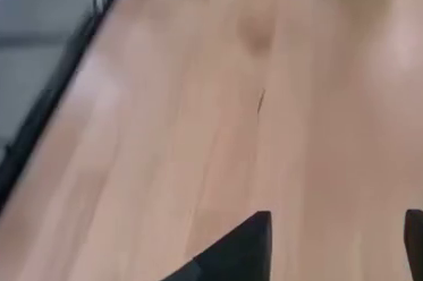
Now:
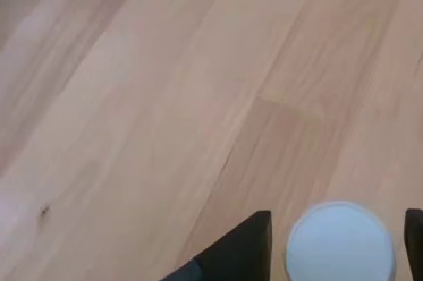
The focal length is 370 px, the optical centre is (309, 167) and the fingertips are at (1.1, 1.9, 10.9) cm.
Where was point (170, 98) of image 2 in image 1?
[148, 227]
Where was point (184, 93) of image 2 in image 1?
[155, 221]
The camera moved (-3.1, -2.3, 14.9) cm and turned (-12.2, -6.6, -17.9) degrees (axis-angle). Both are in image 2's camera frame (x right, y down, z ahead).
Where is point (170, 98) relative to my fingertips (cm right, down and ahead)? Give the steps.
In image 1: (148, 227)
Lens distortion: small
Without the rotation = (148, 227) rotated by (12.2, 6.6, 17.9) degrees = (198, 104)
Disparity in x = 198 − 170 = 28 px
Pixels from centre = 198 − 309 = -111 px
Depth = (focal length × move right − pixels from centre × move ahead) / disparity = (370 × (-3.1) − (-111) × 14.9) / 28 = (-1147 − (-1653.9)) / 28 = 506.9 / 28 = 18.1 cm
Right of the camera = (x − centre x) × depth / focal length = (170 − 309) × 18.1 / 370 = -6.8 cm
Down from the camera = (y − centre y) × depth / focal length = (98 − 167) × 18.1 / 370 = -3.4 cm
Offset = (right, down, depth) − fingertips = (-6.8, -3.4, 18.1) − (1.1, 1.9, 10.9) = (-7.9, -5.3, 7.2) cm
Between the fingers? no
